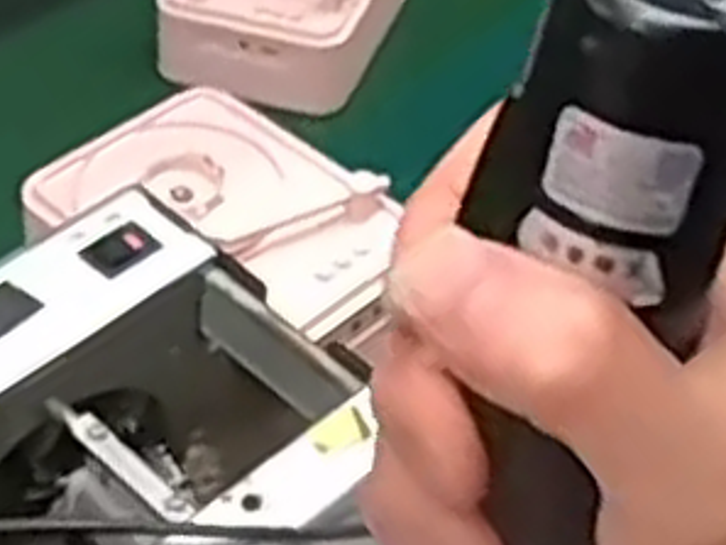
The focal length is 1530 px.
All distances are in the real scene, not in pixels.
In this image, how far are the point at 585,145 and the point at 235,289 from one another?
0.714ft

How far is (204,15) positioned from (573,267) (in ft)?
1.684

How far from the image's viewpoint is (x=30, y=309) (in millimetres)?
411

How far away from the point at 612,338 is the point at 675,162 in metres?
0.027

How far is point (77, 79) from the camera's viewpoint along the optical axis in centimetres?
99.0

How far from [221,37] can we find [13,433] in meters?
0.339

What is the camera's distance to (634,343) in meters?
0.231

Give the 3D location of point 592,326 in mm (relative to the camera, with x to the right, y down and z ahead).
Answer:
(33, 8, 227)

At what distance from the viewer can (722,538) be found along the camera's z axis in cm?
24.0

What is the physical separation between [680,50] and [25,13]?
0.813 metres

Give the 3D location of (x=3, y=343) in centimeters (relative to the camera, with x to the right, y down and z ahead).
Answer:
(-9.6, 1.9, 40.4)

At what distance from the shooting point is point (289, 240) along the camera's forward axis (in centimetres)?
51.4

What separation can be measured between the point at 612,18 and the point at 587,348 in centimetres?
4.8

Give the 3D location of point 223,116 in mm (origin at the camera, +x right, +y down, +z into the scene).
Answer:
(-52, -59, 570)

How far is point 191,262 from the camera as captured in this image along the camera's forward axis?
1.413ft

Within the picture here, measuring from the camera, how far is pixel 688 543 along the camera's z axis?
24.1cm

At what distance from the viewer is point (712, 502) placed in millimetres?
239

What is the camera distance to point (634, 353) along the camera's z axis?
230mm
